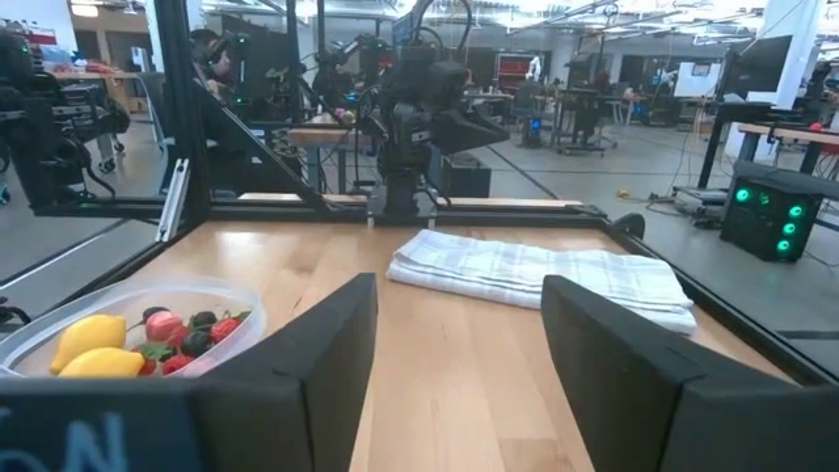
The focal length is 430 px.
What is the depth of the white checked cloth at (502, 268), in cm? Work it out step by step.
Real span ≈ 35.2 cm
Edge pixels: (396, 251), (688, 299)
Span in the image = √((688 - 396)² + (299 - 251)²) = 296 px
Distance from the camera = focal length · real span / span in the image = 430 · 35.2 / 296 = 51.1 cm
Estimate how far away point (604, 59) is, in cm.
450.8
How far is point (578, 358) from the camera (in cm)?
8.6
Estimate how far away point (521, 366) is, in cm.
38.9
